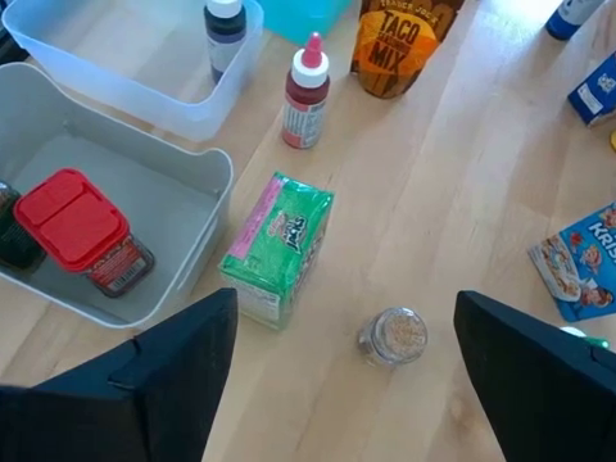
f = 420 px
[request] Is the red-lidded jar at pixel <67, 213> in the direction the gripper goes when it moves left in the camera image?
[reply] yes
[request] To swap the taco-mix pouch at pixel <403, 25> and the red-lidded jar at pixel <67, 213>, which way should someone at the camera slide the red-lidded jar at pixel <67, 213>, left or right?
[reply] right
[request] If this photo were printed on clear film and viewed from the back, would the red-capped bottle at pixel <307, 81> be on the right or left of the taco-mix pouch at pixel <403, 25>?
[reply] right
